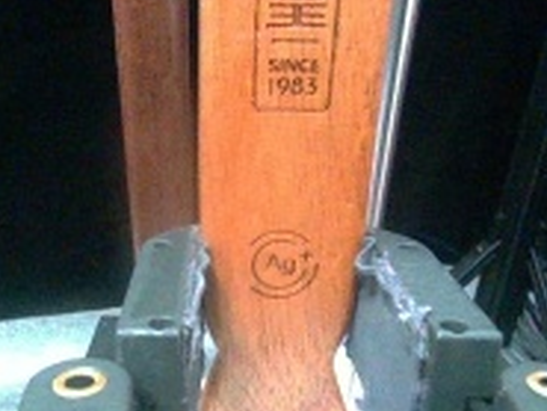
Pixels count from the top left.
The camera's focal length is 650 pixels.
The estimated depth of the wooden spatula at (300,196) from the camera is 9.0cm.
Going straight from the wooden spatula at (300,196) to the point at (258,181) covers 0.6cm.
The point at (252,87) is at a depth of 8.6cm.
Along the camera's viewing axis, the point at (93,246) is 129.3cm out.
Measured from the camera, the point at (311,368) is 10.0cm away.
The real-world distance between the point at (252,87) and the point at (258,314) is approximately 3.4cm.
